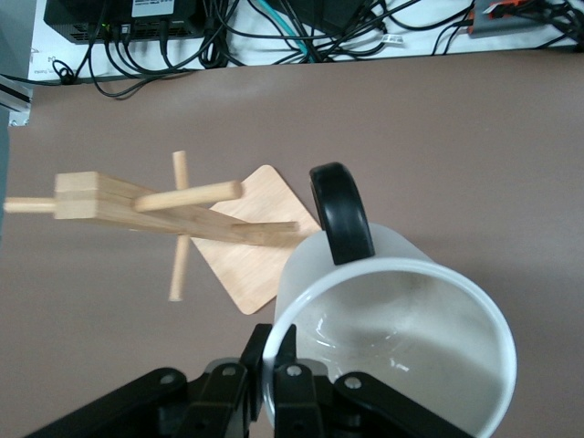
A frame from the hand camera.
Operator: If a wiper moved rightward across the whole photo, which would it pass later, the black handle or the peg?
Robot: The black handle.
Operator: Would a camera move just long enough to touch the black handle be too short to touch the peg?
Robot: Yes.
Operator: If the black handle tows the peg behind it, which way is the pair heading in the image, left or right?
Robot: Right.
Operator: Which would a lidar pulse from the camera bounce back from sooner: the peg or the black handle?
Robot: The black handle.
